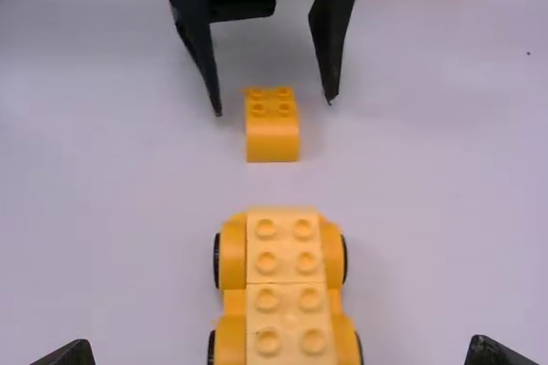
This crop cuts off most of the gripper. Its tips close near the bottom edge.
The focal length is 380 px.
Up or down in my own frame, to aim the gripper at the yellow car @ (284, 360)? It's down in the gripper's frame.
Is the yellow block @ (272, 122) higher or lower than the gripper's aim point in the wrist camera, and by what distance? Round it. Jog 0.03 meters up.
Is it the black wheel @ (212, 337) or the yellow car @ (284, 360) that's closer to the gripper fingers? It's the yellow car.
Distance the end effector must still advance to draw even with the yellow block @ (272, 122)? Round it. 0.16 meters forward.
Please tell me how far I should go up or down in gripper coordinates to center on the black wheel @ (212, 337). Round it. Move 0.04 meters down.
